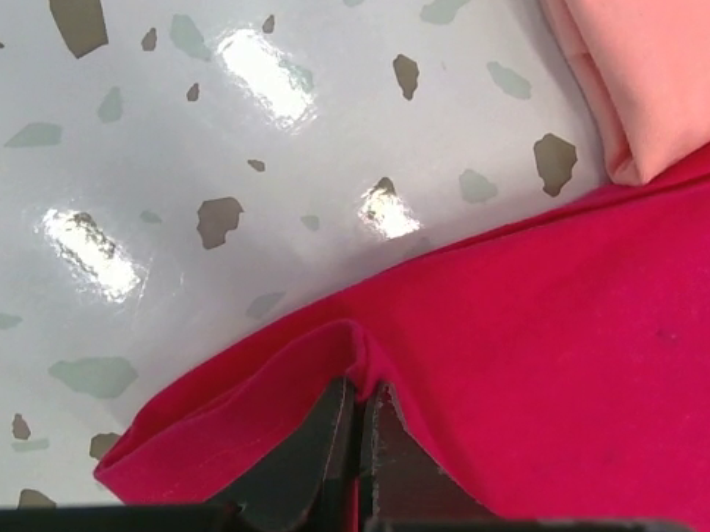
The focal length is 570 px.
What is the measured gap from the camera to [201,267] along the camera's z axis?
179 millimetres

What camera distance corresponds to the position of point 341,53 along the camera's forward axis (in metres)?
0.173

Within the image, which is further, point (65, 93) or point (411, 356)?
point (411, 356)

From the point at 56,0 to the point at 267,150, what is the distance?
67mm

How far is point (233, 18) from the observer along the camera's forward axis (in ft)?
0.551

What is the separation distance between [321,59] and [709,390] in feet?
0.600

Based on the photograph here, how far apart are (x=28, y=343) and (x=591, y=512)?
0.677 feet

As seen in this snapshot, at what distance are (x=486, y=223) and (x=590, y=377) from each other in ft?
0.228

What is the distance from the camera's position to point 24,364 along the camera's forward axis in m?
0.178

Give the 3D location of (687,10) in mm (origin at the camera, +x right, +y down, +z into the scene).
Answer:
(91, -70, 153)

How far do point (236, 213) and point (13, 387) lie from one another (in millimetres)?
87

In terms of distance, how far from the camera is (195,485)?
183 millimetres

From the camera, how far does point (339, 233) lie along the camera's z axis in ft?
0.595

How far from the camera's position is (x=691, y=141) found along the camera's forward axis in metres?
0.162

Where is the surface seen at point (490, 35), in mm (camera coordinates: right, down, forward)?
(42, -71, 176)

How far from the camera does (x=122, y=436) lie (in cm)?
18.2

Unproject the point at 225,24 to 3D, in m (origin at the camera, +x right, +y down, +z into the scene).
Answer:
(-0.036, -0.068, 0.168)

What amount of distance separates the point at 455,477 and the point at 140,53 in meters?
0.170

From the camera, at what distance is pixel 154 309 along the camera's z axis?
179mm
